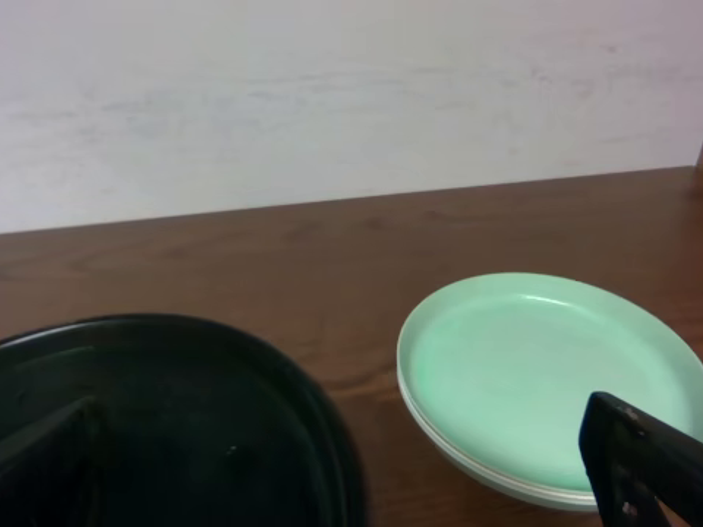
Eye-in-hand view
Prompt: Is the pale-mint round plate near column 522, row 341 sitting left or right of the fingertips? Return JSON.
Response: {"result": "right"}

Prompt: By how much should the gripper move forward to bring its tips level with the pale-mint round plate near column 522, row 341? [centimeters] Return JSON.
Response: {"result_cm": 22.5}

